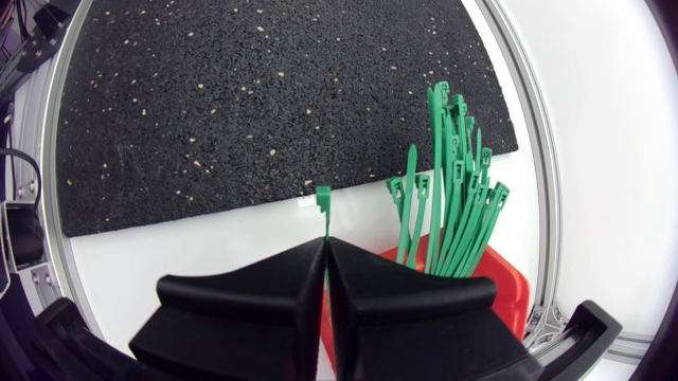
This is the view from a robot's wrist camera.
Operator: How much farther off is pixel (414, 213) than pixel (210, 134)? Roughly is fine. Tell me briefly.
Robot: 5 cm farther.
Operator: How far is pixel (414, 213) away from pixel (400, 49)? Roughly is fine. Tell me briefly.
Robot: It's about 18 cm.
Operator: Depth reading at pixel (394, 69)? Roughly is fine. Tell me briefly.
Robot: Looks like 23 cm.
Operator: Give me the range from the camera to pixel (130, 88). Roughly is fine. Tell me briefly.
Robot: I'd say 16 cm.
